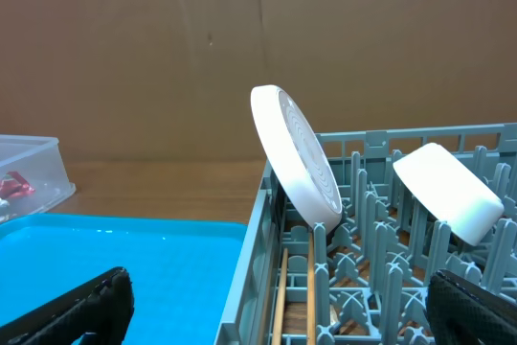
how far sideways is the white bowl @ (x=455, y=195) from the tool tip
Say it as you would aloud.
right by sixteen centimetres

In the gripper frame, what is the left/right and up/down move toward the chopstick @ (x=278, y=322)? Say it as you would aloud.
left by zero centimetres / down by sixteen centimetres

